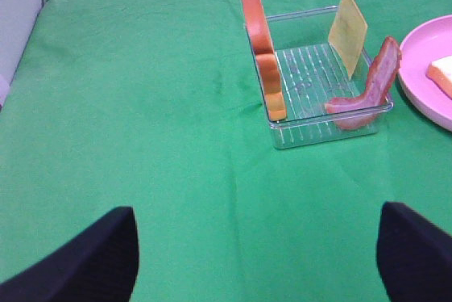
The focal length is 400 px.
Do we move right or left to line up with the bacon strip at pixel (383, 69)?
Right

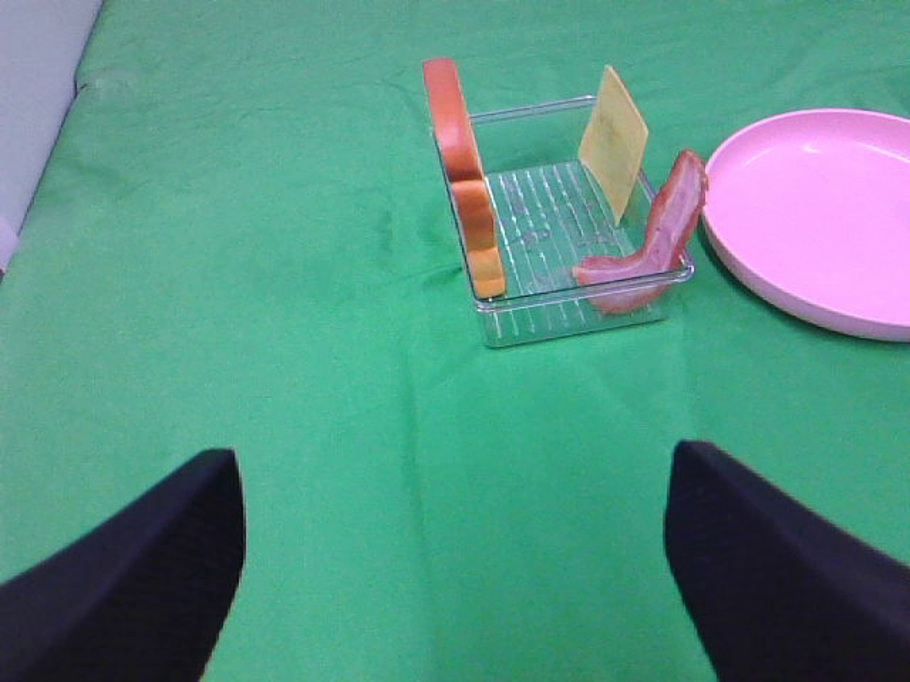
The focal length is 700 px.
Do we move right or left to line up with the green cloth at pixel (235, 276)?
Left

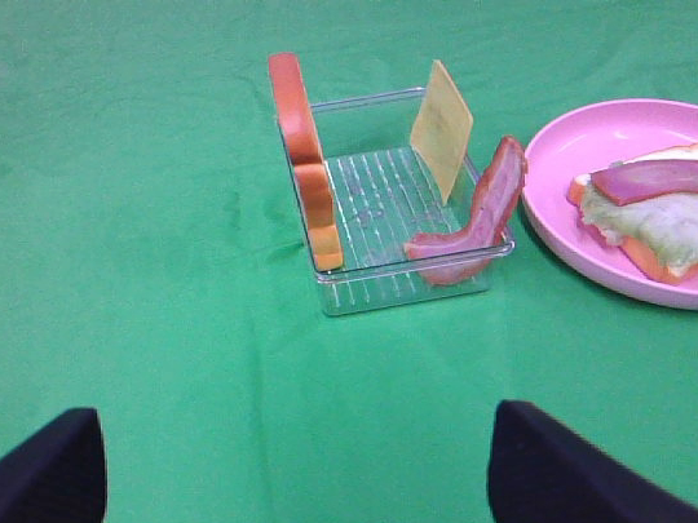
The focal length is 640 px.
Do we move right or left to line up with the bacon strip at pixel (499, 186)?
Right

